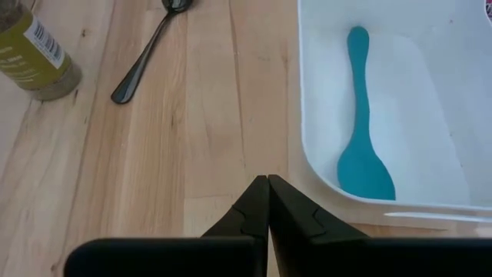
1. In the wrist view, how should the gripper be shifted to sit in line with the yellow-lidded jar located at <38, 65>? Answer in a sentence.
I'd say 0.165 m to the left and 0.045 m up.
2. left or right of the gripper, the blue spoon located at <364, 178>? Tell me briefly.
Looks like right.
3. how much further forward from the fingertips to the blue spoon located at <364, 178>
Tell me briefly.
Roughly 0.056 m ahead of the tips.
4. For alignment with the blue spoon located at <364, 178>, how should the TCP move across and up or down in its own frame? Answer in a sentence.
The sideways and vertical offset from the gripper's axis to the blue spoon located at <364, 178> is 0.071 m to the right and 0.027 m down.
